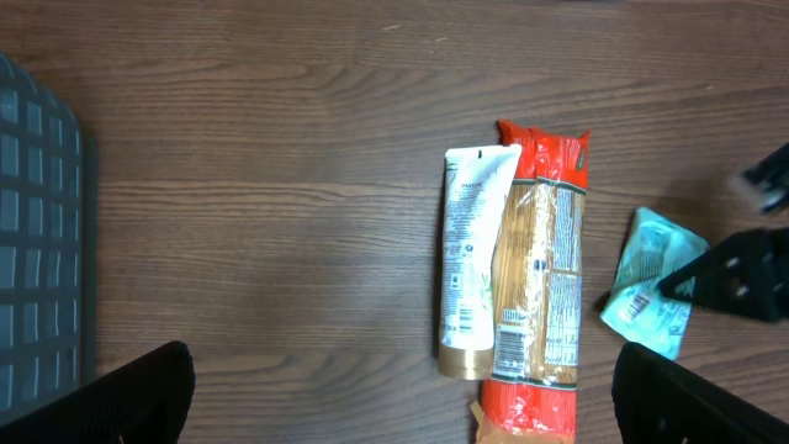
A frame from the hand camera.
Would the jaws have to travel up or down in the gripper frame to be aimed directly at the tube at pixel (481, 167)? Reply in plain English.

In the tool frame, pointing straight at the tube at pixel (481, 167) requires the gripper to move down.

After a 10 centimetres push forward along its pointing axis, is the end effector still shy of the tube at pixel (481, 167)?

Yes

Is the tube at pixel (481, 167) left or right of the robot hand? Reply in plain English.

With the gripper as reference, the tube at pixel (481, 167) sits to the right.

